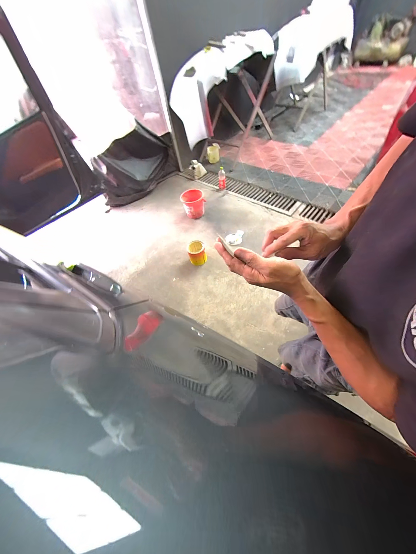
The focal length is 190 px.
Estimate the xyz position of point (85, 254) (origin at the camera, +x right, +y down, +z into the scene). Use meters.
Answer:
(-1.484, -0.274, 2.312)

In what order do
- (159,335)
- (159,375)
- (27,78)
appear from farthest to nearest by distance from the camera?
(27,78) → (159,335) → (159,375)

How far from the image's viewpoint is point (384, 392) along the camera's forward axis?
0.265 meters

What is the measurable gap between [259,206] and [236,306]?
4.105ft

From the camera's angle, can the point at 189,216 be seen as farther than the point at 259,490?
Yes

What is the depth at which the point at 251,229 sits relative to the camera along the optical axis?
1.873 metres

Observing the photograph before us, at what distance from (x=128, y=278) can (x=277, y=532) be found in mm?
1731

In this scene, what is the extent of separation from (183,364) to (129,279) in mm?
1411

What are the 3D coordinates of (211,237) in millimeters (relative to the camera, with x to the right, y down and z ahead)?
(31, -383, 1858)

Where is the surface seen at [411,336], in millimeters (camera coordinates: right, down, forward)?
(220, 65, 206)

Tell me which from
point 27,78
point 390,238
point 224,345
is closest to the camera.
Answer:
point 390,238

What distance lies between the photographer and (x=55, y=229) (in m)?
2.001

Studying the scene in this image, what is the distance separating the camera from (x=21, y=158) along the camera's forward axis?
4.710 ft

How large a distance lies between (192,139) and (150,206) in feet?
3.078

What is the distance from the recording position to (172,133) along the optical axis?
2.264m

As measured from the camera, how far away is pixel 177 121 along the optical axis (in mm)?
2168

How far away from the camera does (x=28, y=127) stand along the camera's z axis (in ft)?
4.208

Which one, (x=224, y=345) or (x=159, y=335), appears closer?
(x=159, y=335)

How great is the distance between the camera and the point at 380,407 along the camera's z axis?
274 millimetres

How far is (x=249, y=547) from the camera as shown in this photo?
0.171 m

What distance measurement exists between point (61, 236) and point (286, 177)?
107.07 inches

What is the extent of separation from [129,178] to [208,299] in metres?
1.753

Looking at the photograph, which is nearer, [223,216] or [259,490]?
[259,490]
